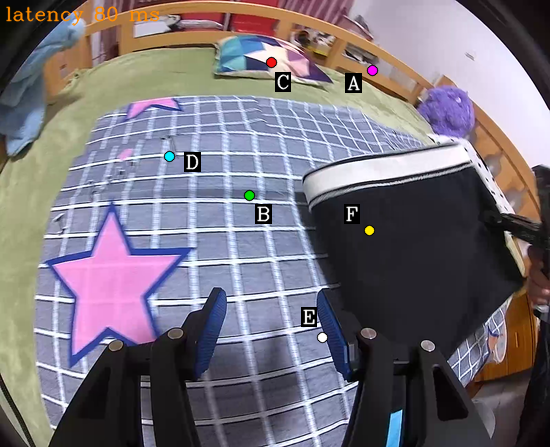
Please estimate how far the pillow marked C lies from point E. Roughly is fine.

Roughly 66cm

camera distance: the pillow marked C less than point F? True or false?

False

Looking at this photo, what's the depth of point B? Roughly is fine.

Roughly 25cm

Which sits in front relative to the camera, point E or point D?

Point E

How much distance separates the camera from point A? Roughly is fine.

Roughly 76cm

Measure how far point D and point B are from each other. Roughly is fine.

Roughly 12cm

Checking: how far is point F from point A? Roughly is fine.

Roughly 113cm

